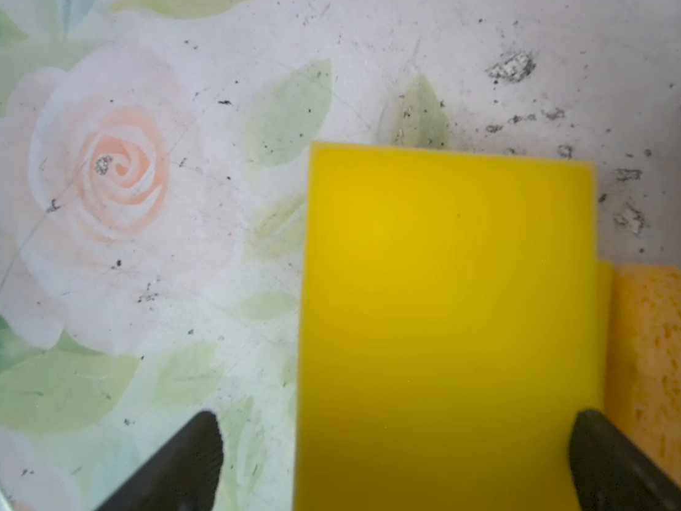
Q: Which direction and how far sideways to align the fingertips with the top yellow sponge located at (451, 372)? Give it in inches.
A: Right 0.5 inches
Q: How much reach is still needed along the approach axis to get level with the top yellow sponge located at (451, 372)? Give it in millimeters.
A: 8 millimeters
